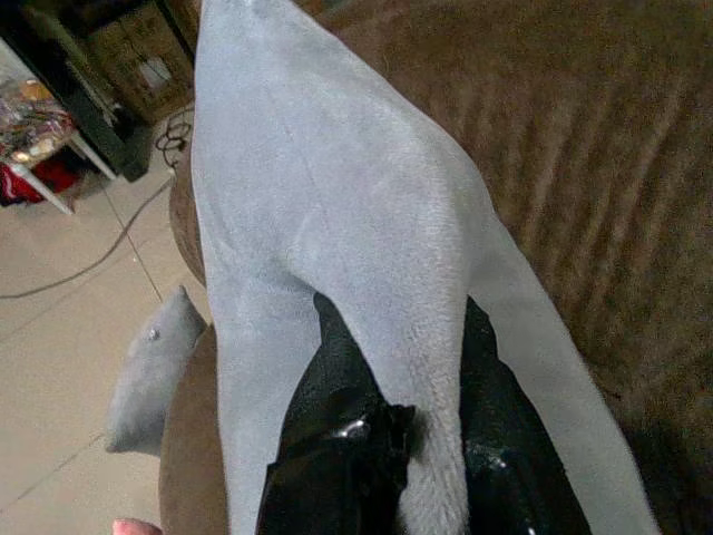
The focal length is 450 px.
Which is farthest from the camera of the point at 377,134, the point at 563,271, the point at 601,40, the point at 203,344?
the point at 203,344

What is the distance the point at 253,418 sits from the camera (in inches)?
4.38

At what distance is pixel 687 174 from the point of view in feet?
1.135

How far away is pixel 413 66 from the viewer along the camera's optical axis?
0.481m

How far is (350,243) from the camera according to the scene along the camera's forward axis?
7.2 centimetres

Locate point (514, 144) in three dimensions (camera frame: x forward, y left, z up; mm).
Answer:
(443, -155, 118)

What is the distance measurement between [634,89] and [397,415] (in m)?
0.410

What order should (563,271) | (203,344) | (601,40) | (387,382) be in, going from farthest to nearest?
(203,344) → (563,271) → (601,40) → (387,382)

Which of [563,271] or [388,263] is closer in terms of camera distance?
[388,263]

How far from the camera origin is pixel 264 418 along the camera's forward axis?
10.9 cm

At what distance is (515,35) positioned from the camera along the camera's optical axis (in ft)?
1.378

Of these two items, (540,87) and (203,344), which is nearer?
(540,87)

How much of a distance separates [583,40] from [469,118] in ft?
0.388

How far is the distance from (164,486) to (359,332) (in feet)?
2.064

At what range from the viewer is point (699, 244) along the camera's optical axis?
0.350 meters

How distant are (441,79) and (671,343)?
33.0cm

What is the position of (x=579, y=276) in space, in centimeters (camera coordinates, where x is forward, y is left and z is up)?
(44.7, -22.2, -1.3)

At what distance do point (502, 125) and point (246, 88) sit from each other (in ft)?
1.233

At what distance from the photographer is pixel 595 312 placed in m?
0.451

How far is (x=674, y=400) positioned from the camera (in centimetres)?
40.8

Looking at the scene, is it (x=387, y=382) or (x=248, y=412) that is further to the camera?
(x=248, y=412)

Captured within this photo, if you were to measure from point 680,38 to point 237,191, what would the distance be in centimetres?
38.9

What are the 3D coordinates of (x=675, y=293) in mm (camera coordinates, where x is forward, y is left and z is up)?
(376, -267, -25)
